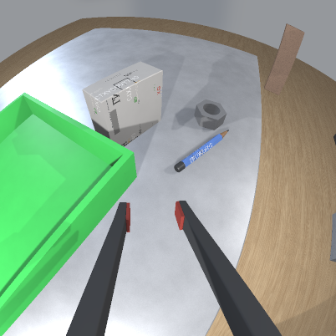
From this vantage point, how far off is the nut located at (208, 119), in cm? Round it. Maybe 23 cm.
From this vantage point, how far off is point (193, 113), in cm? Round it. Maybe 26 cm.
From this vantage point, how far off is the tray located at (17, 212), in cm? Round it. Maybe 16 cm.
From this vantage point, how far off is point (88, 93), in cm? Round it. Maybe 15 cm.
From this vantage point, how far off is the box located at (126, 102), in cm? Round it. Maybe 17 cm.
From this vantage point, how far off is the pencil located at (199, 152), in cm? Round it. Maybe 21 cm.
